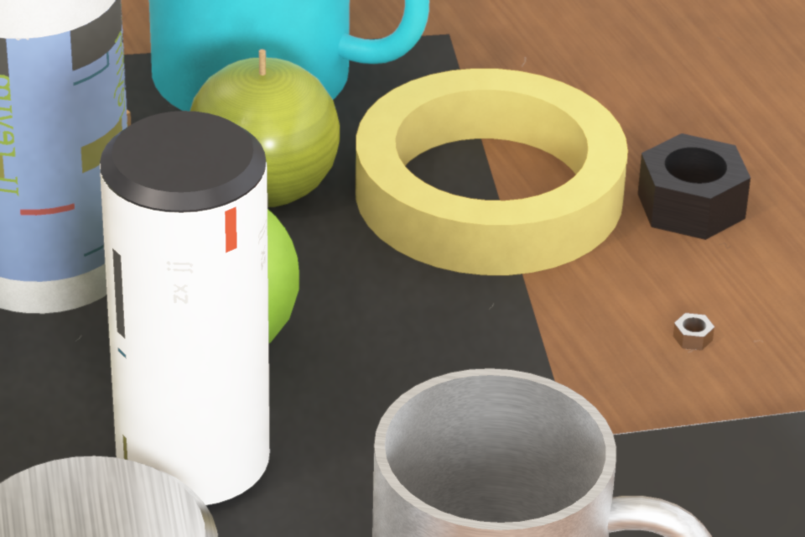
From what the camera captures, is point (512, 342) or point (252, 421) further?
point (512, 342)

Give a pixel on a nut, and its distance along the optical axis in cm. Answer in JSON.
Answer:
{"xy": [693, 186], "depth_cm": 103.2}

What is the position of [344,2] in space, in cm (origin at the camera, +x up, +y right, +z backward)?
(10.9, -2.4, -109.1)

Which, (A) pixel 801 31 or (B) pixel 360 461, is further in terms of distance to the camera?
(A) pixel 801 31

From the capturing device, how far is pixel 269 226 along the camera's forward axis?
0.95 meters

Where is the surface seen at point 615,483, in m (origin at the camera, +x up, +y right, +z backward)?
(-0.074, 0.073, -0.914)

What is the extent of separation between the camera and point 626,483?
91.4cm

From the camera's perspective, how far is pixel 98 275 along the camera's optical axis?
99.4 cm

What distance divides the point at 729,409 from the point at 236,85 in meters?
0.23

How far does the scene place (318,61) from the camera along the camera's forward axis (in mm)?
1089

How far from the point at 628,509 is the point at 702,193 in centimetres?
27.5

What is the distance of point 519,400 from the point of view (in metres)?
0.81

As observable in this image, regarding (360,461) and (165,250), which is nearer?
(165,250)

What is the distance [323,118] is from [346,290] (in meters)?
0.07

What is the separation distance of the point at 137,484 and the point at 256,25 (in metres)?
0.26

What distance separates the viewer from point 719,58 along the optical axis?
114.2cm

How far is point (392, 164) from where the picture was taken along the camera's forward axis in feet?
3.39

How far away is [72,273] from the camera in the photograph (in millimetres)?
986
